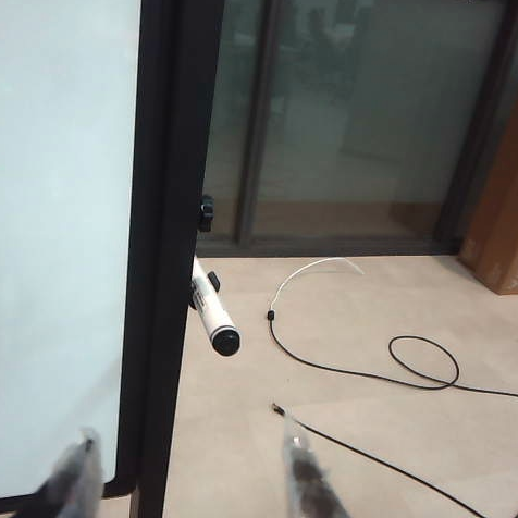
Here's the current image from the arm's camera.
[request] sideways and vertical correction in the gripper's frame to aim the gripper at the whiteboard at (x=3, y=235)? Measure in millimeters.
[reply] Left 118 mm, down 46 mm
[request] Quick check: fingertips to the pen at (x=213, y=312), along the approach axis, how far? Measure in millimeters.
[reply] 152 mm
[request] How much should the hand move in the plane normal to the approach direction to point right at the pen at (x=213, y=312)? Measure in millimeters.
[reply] Left 8 mm, down 87 mm
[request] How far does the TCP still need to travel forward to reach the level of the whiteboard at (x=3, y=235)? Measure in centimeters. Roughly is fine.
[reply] 16 cm
